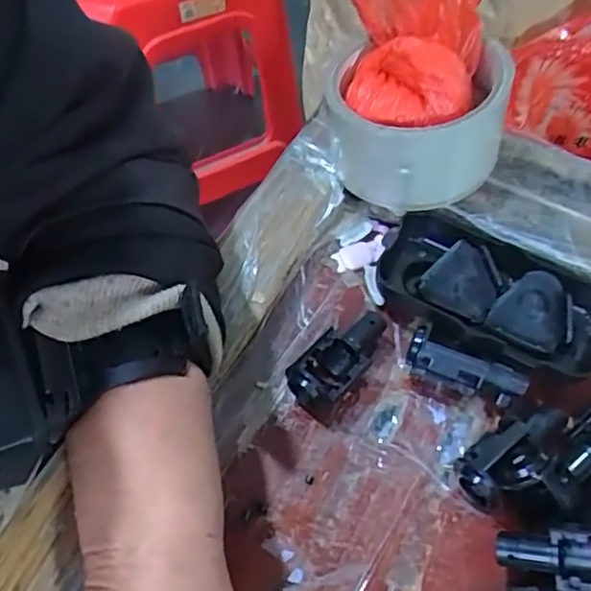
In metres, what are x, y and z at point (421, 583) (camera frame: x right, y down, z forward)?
(0.051, 0.117, 0.241)

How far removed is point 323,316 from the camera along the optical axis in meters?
0.301

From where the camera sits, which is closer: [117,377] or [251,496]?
[117,377]

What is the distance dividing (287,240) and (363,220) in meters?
0.045

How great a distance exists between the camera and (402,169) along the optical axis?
27.0 centimetres

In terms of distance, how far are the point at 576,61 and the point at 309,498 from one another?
47.3cm

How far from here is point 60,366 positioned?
0.702 ft

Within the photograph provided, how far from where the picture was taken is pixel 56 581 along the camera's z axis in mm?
226

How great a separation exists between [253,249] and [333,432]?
9.7 cm

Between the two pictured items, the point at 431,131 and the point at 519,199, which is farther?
the point at 519,199

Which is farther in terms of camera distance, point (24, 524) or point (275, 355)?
point (275, 355)

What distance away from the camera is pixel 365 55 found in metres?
0.304

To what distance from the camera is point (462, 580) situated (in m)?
0.241

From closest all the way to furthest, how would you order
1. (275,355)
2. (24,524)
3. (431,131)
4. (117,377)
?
(117,377), (24,524), (431,131), (275,355)

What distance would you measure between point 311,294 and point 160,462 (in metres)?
0.135

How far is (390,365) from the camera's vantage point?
28.7 centimetres

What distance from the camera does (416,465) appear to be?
0.263 metres

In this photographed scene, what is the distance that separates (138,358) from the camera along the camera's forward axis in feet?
0.687

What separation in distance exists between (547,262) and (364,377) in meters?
0.105

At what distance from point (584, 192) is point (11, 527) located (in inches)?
11.96

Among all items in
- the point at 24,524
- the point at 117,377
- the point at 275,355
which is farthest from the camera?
the point at 275,355

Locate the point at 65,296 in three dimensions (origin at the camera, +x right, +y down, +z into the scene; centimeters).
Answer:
(-8.0, 0.1, 20.7)

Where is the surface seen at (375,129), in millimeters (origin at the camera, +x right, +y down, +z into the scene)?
(36, -76, 271)
